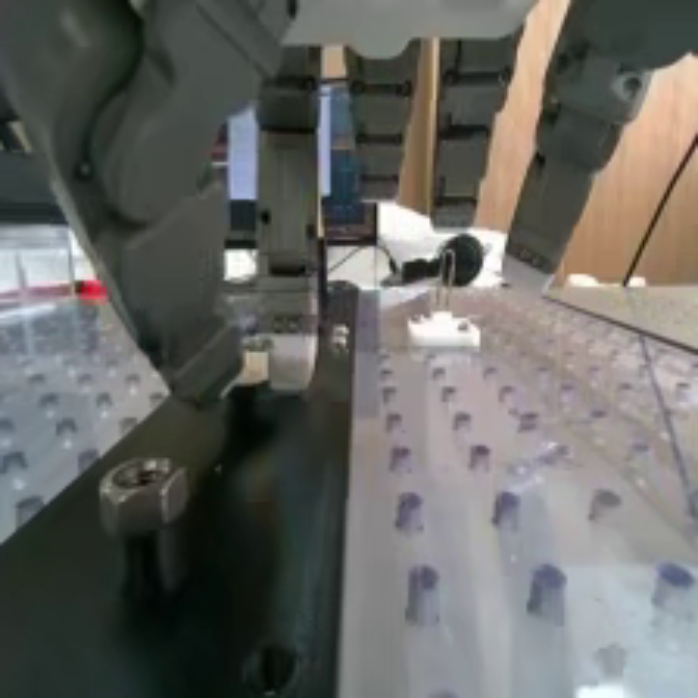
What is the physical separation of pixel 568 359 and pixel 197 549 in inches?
7.76

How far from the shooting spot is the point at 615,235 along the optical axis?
2.673m

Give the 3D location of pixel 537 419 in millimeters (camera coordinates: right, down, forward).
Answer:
(66, 19, 153)

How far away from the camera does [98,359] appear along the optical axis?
24.2cm

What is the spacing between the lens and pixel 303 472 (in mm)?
106

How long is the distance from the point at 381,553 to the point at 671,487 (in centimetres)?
8.0

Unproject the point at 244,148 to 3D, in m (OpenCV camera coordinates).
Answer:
(-0.285, -0.393, 1.114)

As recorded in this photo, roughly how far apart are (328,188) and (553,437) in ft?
3.316

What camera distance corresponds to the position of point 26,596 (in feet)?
0.235

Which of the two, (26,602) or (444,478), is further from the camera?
(444,478)

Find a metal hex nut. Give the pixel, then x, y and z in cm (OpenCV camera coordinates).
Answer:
(144, 497), at (-3.4, 1.8, 6.9)

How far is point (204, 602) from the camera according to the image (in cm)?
6.9

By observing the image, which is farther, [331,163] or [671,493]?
[331,163]

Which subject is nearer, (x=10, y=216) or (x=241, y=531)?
(x=241, y=531)

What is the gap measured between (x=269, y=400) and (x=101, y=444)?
58mm

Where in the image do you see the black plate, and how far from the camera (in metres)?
[235, 546], 0.081 metres

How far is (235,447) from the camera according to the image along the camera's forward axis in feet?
0.391

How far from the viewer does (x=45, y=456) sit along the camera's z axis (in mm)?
137

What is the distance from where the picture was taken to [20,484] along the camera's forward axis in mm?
123
